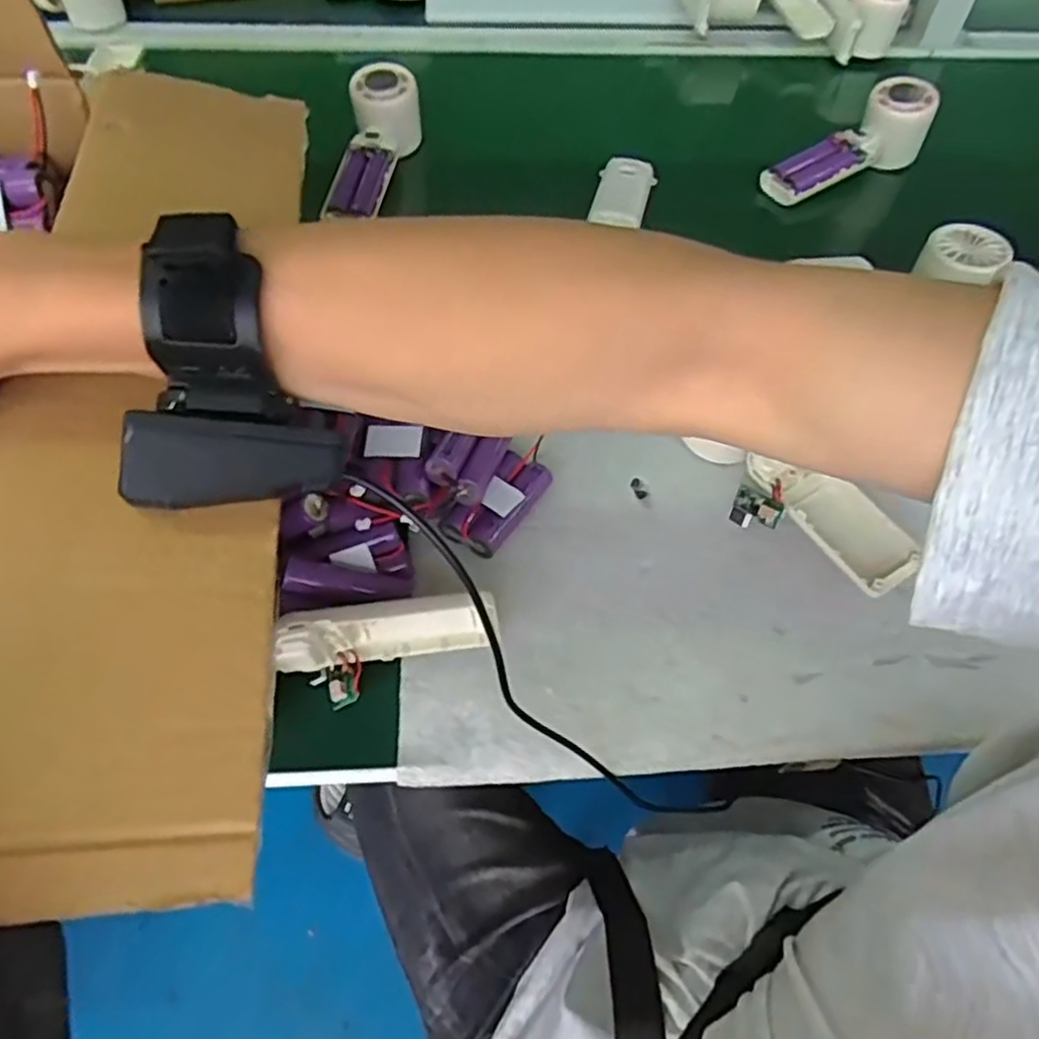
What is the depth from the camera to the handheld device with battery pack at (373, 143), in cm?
62.0
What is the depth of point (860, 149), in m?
0.626
